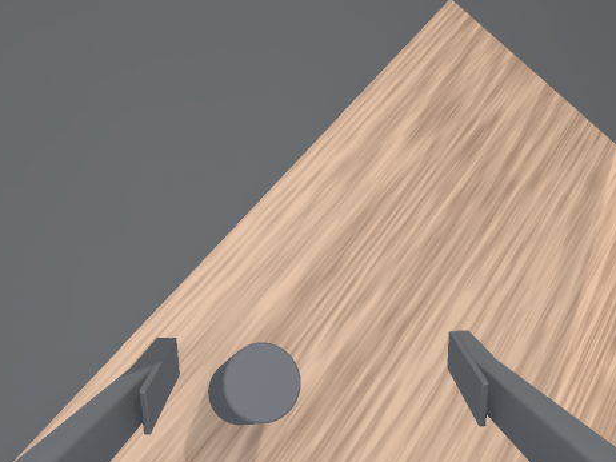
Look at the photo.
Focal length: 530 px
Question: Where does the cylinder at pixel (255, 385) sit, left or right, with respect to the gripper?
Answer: left

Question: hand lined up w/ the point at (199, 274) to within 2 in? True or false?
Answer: False

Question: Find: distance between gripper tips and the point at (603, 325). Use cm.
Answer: 32.7

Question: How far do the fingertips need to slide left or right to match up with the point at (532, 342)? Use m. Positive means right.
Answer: +0.159

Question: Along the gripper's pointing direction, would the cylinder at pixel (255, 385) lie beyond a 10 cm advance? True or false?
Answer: False

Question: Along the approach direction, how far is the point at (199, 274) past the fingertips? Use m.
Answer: 0.158

